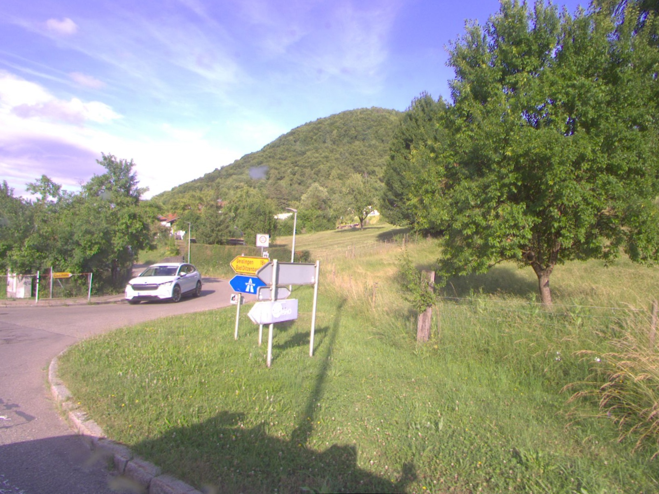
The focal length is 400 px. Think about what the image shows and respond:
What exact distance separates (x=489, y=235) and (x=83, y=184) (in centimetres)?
1881

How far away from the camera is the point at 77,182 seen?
777 inches

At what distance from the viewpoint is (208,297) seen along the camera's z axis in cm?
1891

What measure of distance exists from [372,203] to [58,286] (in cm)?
5110

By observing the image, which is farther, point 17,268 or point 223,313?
point 17,268

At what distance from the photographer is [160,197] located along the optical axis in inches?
893

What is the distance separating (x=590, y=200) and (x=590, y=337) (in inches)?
127

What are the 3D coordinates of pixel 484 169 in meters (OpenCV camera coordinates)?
(4.25, -2.05, 10.86)

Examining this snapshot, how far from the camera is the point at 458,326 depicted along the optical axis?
8438 millimetres

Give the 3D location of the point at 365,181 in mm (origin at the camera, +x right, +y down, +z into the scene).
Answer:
(5808, -10067, 64323)

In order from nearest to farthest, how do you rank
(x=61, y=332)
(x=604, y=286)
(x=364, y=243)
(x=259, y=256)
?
(x=61, y=332)
(x=604, y=286)
(x=259, y=256)
(x=364, y=243)

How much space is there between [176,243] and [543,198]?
57.3 m

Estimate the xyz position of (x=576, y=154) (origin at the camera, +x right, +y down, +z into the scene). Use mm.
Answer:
(4932, -1779, 7787)

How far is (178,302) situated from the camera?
55.3 feet

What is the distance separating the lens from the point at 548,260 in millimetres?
10414

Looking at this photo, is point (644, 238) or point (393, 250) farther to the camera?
point (393, 250)

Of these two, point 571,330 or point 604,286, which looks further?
point 604,286

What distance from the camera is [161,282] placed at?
54.3ft

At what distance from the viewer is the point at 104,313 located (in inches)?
500

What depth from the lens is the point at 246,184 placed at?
66.3 metres

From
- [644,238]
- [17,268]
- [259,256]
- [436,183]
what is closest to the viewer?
[644,238]

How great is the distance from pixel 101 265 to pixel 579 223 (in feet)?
62.6

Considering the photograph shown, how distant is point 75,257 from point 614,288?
67.9 feet
